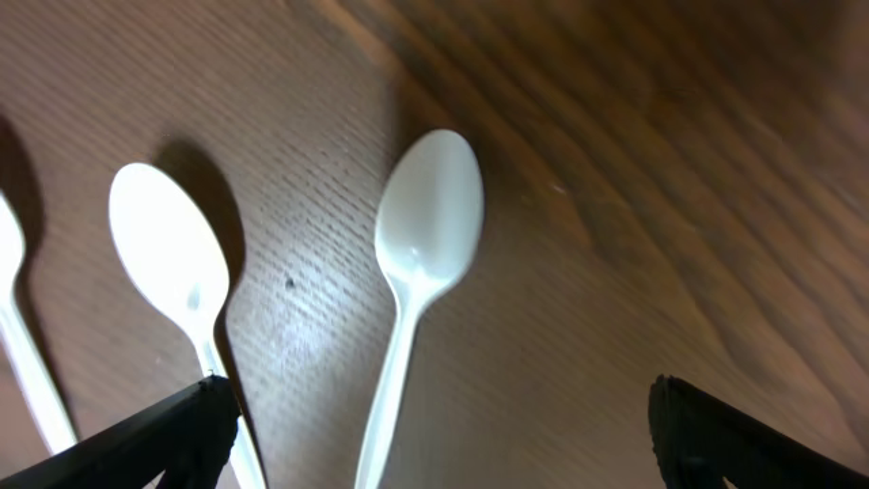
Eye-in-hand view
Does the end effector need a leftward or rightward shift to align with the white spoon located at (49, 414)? left
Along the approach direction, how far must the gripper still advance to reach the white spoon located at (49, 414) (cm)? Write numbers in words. seven centimetres
